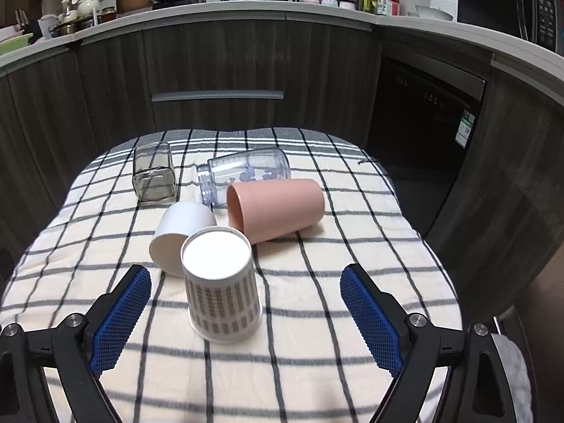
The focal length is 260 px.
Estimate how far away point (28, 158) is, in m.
0.710
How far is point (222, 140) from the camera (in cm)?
52.0
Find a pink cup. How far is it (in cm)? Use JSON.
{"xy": [277, 209], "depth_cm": 26.9}
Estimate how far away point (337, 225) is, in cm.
32.3
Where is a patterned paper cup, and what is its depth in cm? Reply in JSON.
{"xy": [222, 285], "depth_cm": 16.1}
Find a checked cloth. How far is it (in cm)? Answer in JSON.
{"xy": [324, 326], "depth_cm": 21.4}
